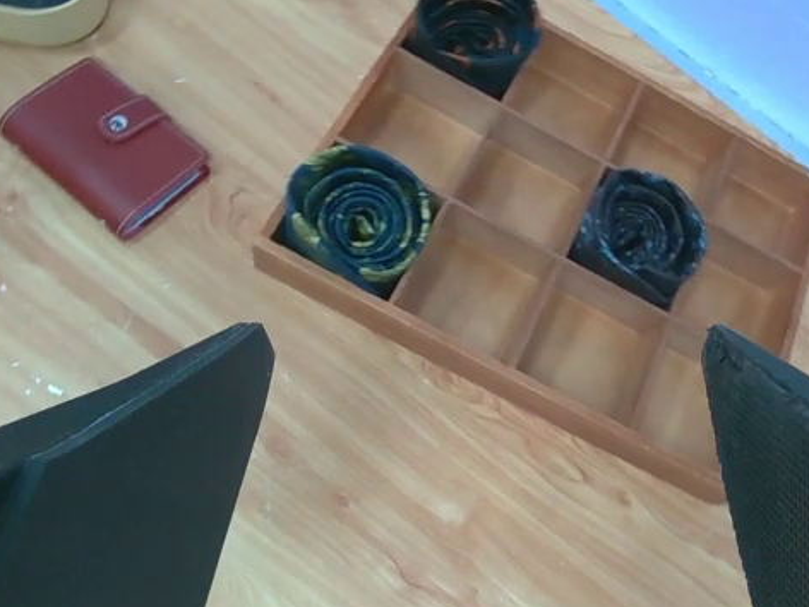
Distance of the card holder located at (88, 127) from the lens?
45.8 cm.
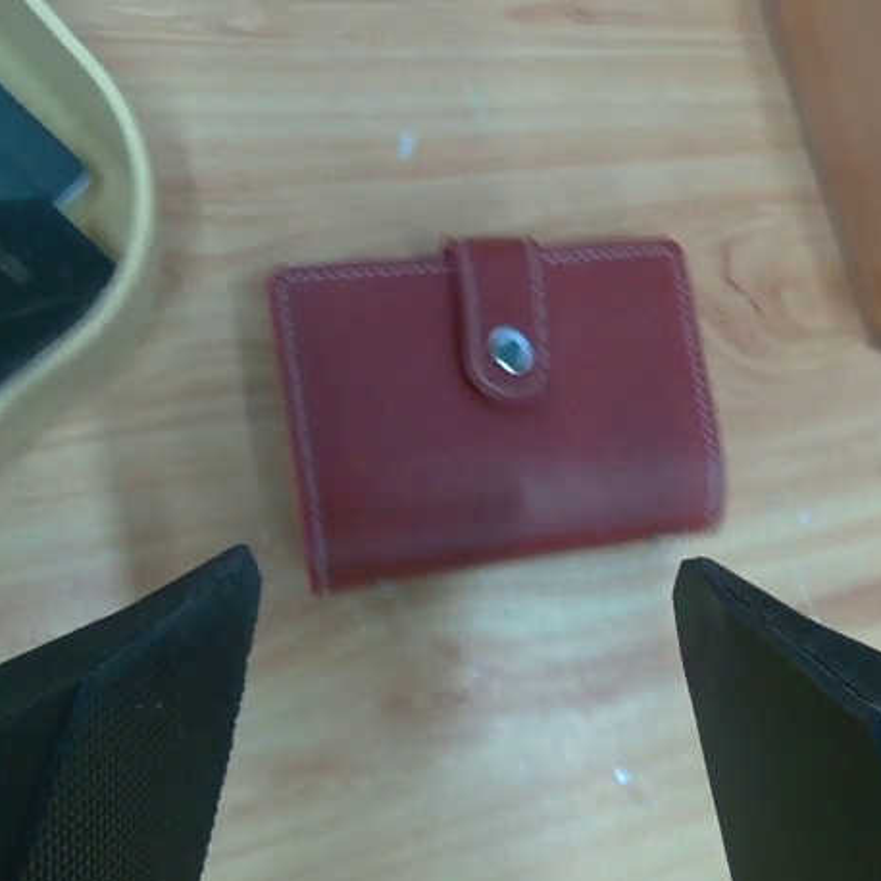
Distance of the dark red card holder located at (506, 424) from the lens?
19.3 cm.
